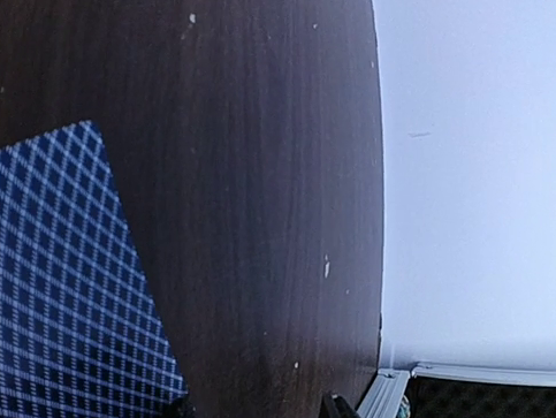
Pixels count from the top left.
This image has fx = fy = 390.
Operator: how far away is point 134,21 from the camera in this shot
[inches] Number only.
Robot: 3.1
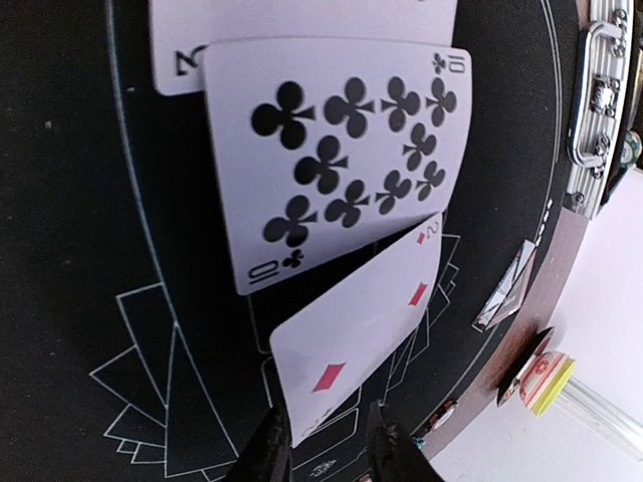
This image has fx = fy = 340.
Operator: how far away is point 374,48 from the camera in this shot
[inches] Number only.
Robot: 3.0
